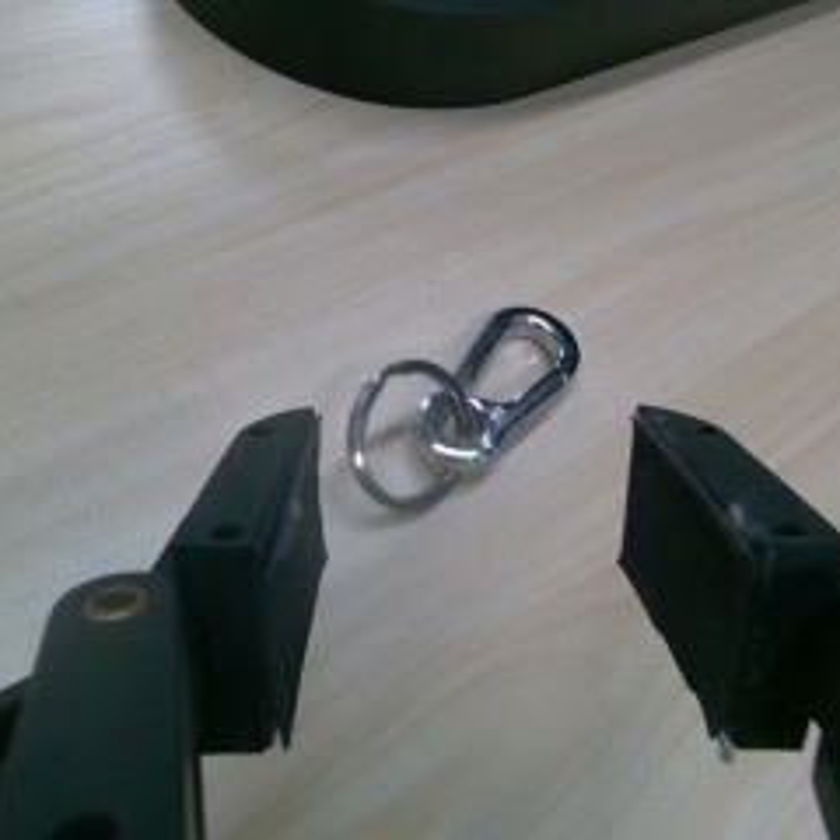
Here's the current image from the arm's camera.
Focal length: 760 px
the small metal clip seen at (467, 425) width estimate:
23 millimeters
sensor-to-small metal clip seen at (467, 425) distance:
160 millimeters
